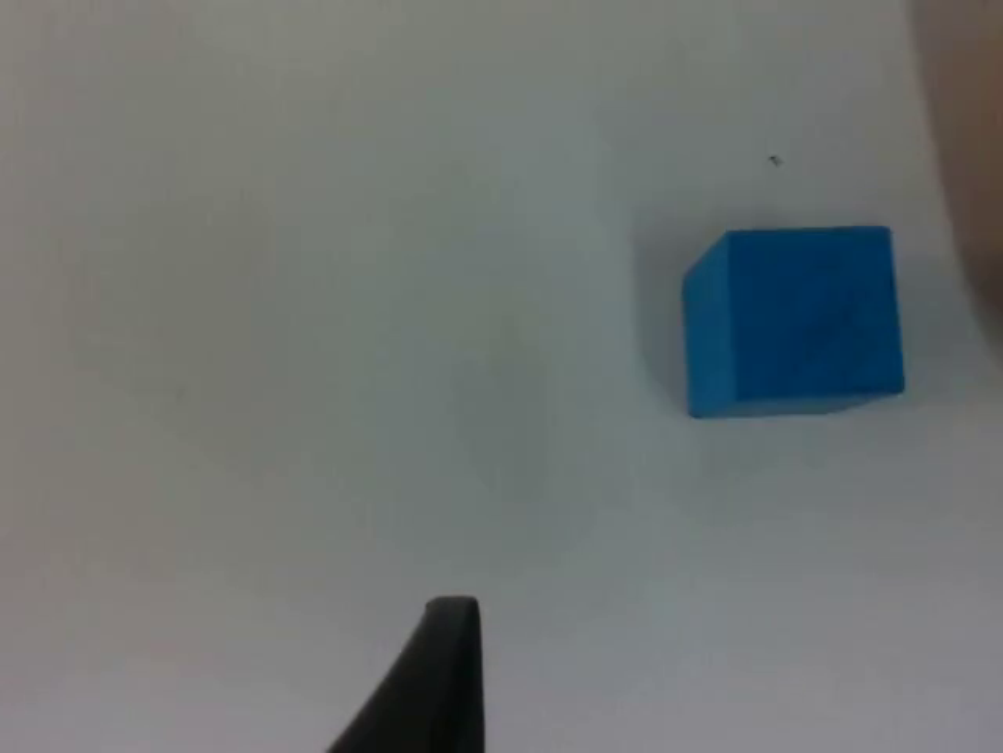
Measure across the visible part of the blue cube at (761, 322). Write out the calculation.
True span ≈ 6.5 cm
Edge pixels: (686, 326), (899, 316)
Span in pixels = sqrt((899 - 686)^2 + (326 - 316)^2) = 213 px
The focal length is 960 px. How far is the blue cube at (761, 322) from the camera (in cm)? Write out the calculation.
Depth = focal length * true span / span in pixels = 960 * 6.5 / 213 = 29.3 cm
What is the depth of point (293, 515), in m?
0.304
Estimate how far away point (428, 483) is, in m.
0.308
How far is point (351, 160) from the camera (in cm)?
32.4
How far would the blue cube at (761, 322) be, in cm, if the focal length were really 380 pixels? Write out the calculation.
Depth = focal length * true span / span in pixels = 380 * 6.5 / 213 = 11.6 cm
